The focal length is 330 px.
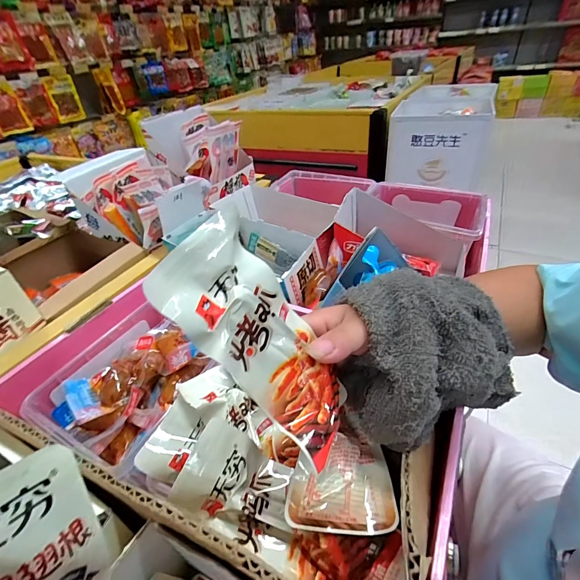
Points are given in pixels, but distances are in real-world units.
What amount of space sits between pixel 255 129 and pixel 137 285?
1256 millimetres

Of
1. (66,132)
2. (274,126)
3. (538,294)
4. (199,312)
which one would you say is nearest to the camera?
(199,312)

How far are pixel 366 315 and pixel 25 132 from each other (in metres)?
2.68

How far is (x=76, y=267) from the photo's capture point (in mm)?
608

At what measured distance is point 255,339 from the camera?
0.19 metres

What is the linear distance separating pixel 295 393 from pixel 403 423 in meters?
0.07

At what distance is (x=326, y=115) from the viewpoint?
129.9 cm

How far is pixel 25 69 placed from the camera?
6.278 feet

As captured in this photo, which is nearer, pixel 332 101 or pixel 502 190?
pixel 332 101

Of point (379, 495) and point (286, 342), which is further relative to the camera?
point (379, 495)

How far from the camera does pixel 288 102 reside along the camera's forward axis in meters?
1.88

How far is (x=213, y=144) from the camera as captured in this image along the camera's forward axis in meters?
0.58

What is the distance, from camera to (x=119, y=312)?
16.89 inches

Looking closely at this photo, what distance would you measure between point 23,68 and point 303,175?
2.18 metres

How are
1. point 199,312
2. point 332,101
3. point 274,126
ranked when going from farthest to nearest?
point 332,101 > point 274,126 > point 199,312

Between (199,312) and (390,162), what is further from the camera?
(390,162)

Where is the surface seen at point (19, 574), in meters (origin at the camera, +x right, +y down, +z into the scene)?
(-0.106, 0.112, 0.131)

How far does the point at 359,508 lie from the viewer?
22.6 centimetres

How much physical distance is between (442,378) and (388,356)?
3.5cm

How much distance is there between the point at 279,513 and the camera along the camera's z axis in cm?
22.5

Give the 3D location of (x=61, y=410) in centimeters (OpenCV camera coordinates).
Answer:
(-26.0, 13.7, 37.9)

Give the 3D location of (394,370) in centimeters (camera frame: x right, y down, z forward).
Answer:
(6.4, 4.9, 20.4)

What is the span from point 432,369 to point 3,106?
8.741ft
